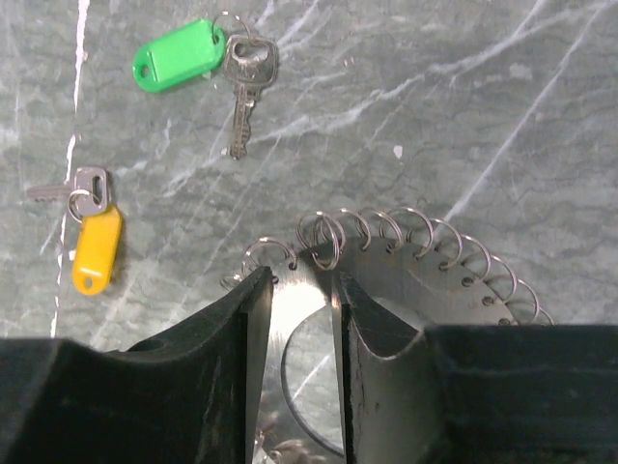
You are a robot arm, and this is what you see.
Is the gripper's horizontal pixel coordinate smaller or larger than the yellow-orange key at 99,236's, when x is measured from the left edge of the camera image?
(a) smaller
(b) larger
-> (b)
Which image direction, left or right, takes a centred tool away from the yellow-orange key at 99,236?
(a) left
(b) right
-> (b)
If I draw an arrow from the green key at 191,50 to the gripper, does it point right or left?
(a) right
(b) left
-> (a)
